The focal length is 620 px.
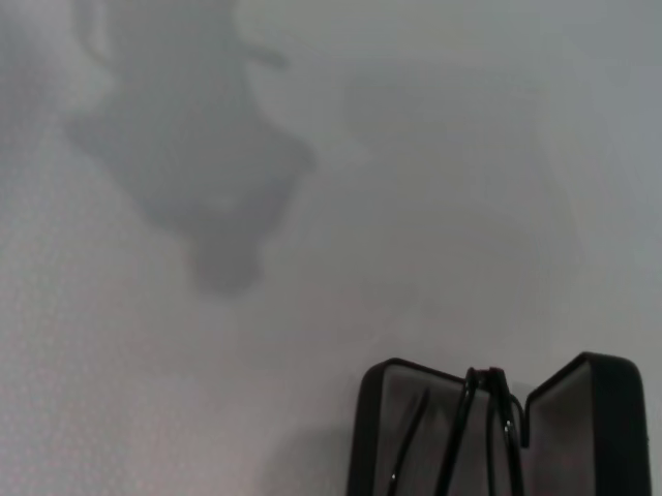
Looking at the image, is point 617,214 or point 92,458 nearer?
point 92,458

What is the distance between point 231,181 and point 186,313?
5.3 centimetres

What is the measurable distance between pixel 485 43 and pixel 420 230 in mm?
114

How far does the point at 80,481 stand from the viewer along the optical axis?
0.183 metres

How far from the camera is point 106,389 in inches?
7.63

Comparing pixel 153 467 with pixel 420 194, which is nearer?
pixel 153 467

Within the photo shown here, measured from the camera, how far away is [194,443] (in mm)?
197

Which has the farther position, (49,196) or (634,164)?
(634,164)

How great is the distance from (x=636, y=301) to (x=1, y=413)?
0.254 metres

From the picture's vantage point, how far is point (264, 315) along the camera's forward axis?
22.0 cm

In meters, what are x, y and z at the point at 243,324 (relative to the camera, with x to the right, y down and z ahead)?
(-0.033, 0.026, 0.216)

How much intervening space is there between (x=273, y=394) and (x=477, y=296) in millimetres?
95

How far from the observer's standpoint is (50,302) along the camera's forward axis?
7.75 inches

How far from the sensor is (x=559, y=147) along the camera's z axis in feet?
0.988

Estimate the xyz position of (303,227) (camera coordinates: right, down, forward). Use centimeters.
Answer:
(-1.3, -0.8, 23.7)

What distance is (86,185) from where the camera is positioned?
21.4 cm

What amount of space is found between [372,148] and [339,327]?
80mm

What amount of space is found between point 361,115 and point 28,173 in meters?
0.130

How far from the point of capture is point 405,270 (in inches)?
9.75

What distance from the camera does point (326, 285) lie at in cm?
23.3

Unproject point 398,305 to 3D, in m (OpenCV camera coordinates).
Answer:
(0.023, 0.021, 0.241)
